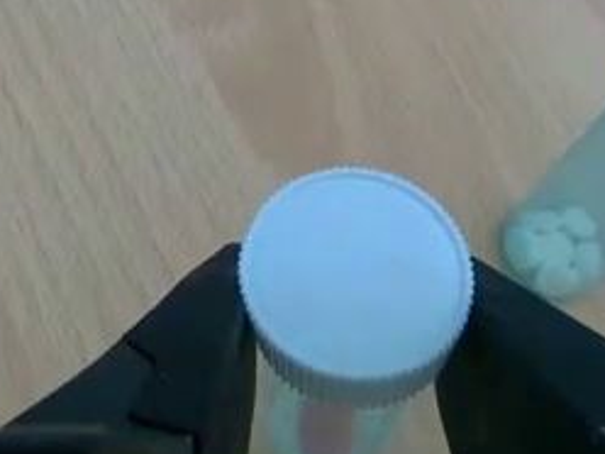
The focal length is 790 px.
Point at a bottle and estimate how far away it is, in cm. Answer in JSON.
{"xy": [357, 267], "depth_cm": 9.1}
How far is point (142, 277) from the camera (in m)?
0.153
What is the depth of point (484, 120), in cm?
17.8
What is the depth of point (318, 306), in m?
0.088
